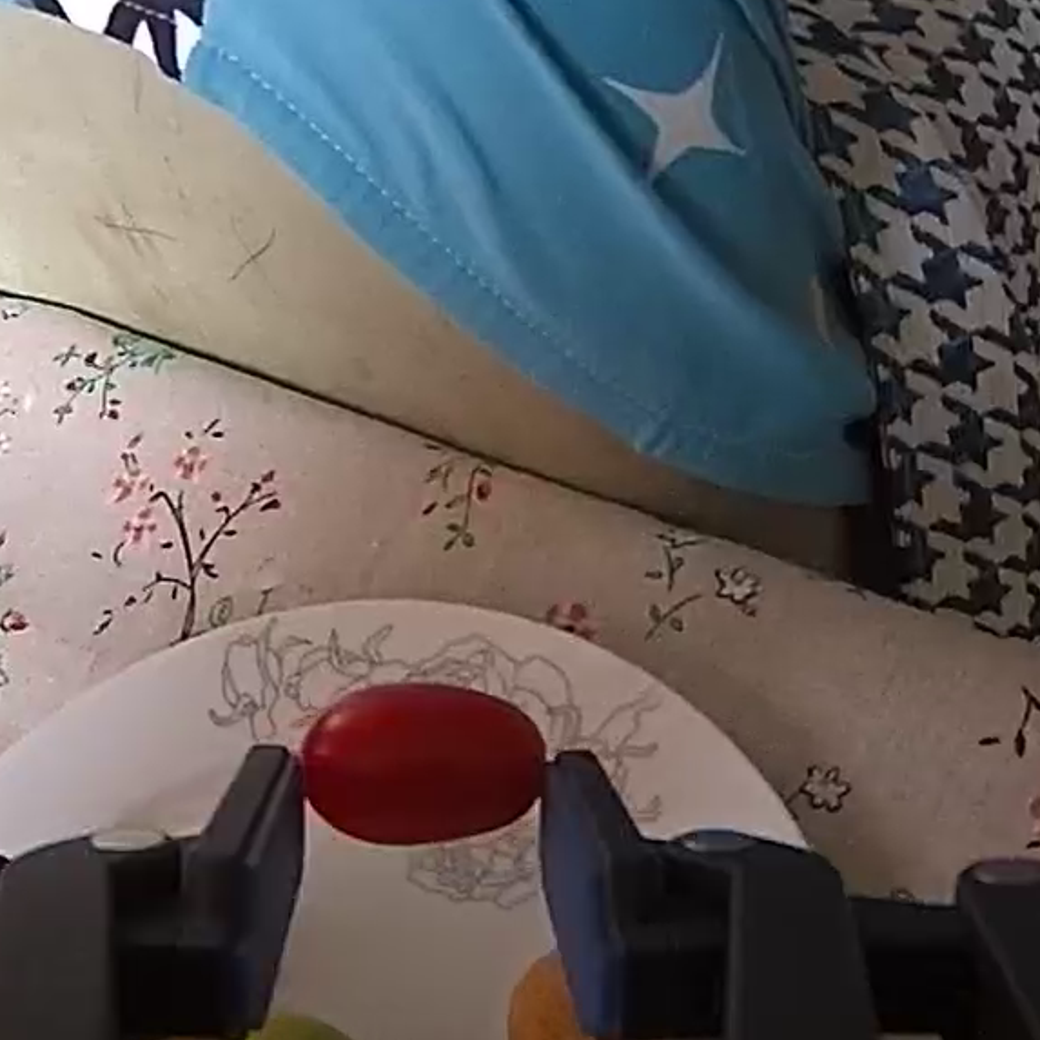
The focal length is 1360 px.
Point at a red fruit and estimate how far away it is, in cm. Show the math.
Pixel: (398, 763)
Edges: (423, 683), (423, 844)
Apparent size = 844 − 683 = 161 px
Real size ≈ 1.7 cm
Distance = focal length × real size ÷ apparent size = 1360 × 1.7 ÷ 161 = 14.4 cm
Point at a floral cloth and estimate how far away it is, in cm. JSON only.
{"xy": [35, 500], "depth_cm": 36.2}
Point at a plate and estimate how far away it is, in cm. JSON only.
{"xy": [409, 951], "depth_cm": 23.4}
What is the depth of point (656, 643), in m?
0.258
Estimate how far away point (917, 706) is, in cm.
23.0
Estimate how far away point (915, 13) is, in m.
0.335
